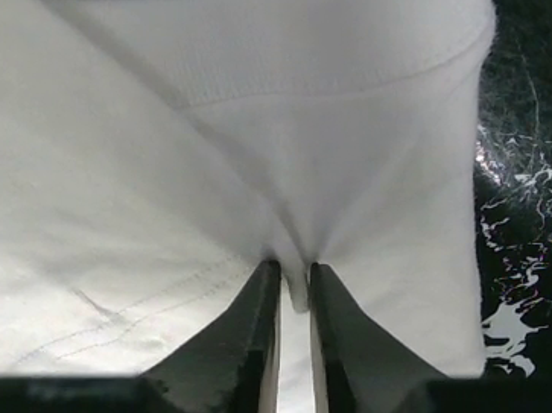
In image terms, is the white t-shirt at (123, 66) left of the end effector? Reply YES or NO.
YES.

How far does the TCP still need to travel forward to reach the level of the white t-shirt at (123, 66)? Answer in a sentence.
Along the gripper's pointing direction, the white t-shirt at (123, 66) lies ahead of the fingertips by 5mm.

